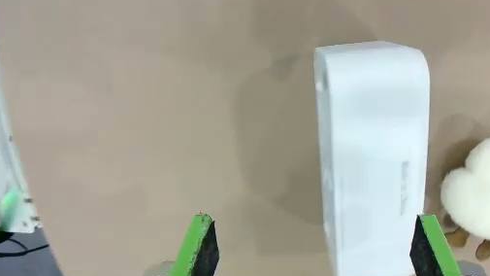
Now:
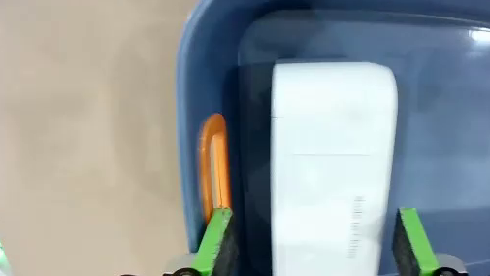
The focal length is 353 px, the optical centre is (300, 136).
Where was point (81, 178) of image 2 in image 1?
out of view
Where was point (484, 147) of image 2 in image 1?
out of view
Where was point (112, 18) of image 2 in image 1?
out of view
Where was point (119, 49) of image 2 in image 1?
out of view
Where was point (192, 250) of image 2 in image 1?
on the gripper
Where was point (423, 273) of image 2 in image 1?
on the gripper
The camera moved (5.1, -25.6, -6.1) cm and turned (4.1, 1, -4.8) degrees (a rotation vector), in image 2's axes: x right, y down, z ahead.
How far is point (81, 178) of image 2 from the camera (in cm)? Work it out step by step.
Match in image 1: out of view, so can't triangulate
Depth ≈ 22.2 cm
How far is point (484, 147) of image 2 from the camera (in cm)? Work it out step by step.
Match in image 1: out of view, so can't triangulate
Depth ≈ 22.1 cm
